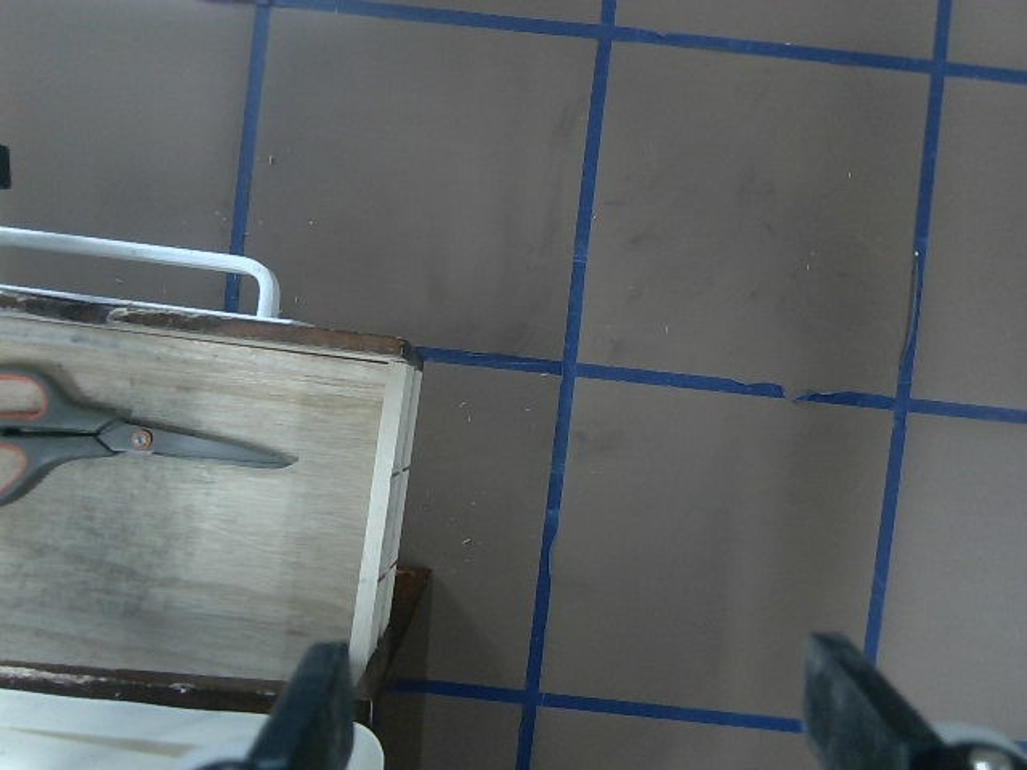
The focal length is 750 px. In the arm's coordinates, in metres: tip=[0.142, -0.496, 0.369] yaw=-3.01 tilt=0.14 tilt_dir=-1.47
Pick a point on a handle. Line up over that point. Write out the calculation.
Handle: at (29, 239)
Going straight down, the gripper lands at: (537, 489)
Gap right in the image ≈ -0.261 m
Gap up in the image ≈ 0.148 m
Image right, in the arm's axes = (cos(yaw), sin(yaw)) = (cos(-3.01), sin(-3.01)) = (-0.991, -0.131)
Image up, in the arm's axes = (-sin(yaw), cos(yaw)) = (0.131, -0.991)
Move = gap right * image right + gap up * image up = -0.261 * (-0.991, -0.131) + 0.148 * (0.131, -0.991) = (0.278, -0.112) m
Target = tip + move = (0.142, -0.496) + (0.278, -0.112) = (0.420, -0.608) m
Distance to move = sqrt(0.278^2 + (-0.112)^2) = 0.300 m
Lined up to begin with (within 0.02 m)? 0.300 >= 0.02, so no
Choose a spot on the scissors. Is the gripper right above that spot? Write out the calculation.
Scissors: at (55, 432)
Going straight down, the gripper lands at: (537, 489)
Gap right in the image ≈ -0.265 m
Gap up in the image ≈ 0.048 m
Image right, in the arm's axes = (cos(yaw), sin(yaw)) = (cos(-3.01), sin(-3.01)) = (-0.991, -0.131)
Image up, in the arm's axes = (-sin(yaw), cos(yaw)) = (0.131, -0.991)
Move = gap right * image right + gap up * image up = -0.265 * (-0.991, -0.131) + 0.048 * (0.131, -0.991) = (0.269, -0.013) m
Target = tip + move = (0.142, -0.496) + (0.269, -0.013) = (0.411, -0.509) m
Distance to move = sqrt(0.269^2 + (-0.013)^2) = 0.269 m
Lined up (within 0.02 m)? 0.269 >= 0.02, so no
